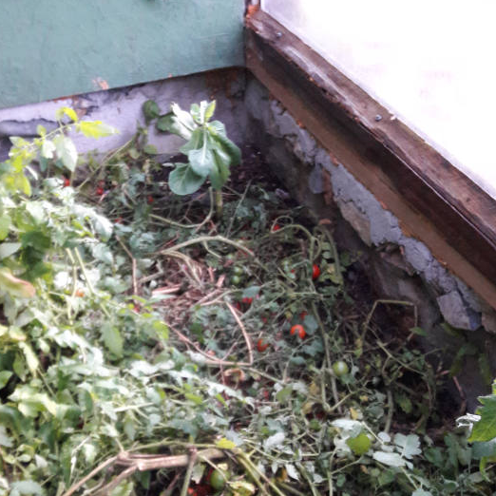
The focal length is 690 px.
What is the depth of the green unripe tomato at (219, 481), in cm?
137.3
